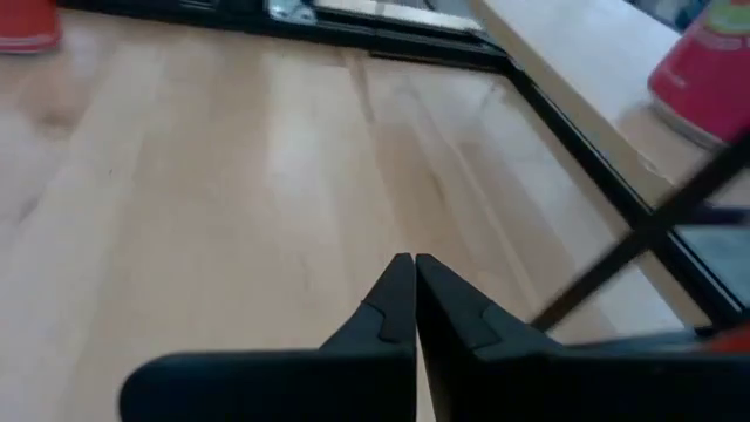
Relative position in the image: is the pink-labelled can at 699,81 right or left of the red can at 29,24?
Right.
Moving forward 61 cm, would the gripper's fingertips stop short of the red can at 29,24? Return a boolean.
False
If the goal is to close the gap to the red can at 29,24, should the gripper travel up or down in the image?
Up.
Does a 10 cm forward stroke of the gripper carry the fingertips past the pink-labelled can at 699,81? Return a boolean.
True
